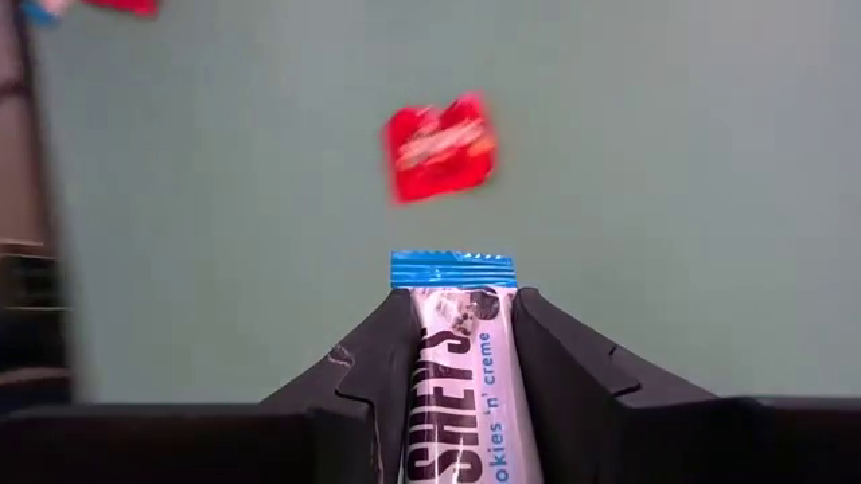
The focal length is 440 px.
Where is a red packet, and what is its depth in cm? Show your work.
Position in the image: (440, 141)
Edge pixels: (388, 159), (493, 135)
Apparent size = sqrt((493 - 388)^2 + (159 - 135)^2) = 108 px
True size: about 8.3 cm
Depth = focal length * true size / apparent size = 440 * 8.3 / 108 = 33.8 cm
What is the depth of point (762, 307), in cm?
29.5
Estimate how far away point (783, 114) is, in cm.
31.7
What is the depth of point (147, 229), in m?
0.360
